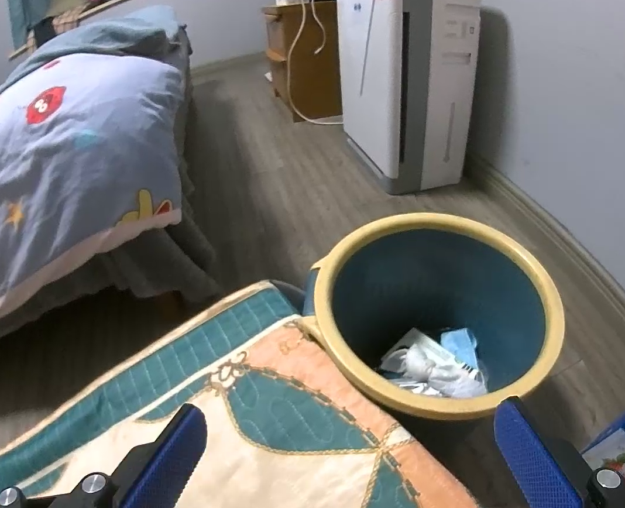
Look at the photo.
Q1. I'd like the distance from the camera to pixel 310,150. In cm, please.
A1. Its depth is about 119.3 centimetres.

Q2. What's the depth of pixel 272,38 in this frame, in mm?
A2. Roughly 1406 millimetres from the viewpoint.

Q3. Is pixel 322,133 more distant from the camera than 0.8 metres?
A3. Yes.

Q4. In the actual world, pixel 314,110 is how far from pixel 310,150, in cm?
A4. I'd say 30.1 centimetres.

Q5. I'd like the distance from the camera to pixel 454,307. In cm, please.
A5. Somewhere near 48.4 centimetres.

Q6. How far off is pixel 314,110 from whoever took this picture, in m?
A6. About 1.383 metres from the camera.

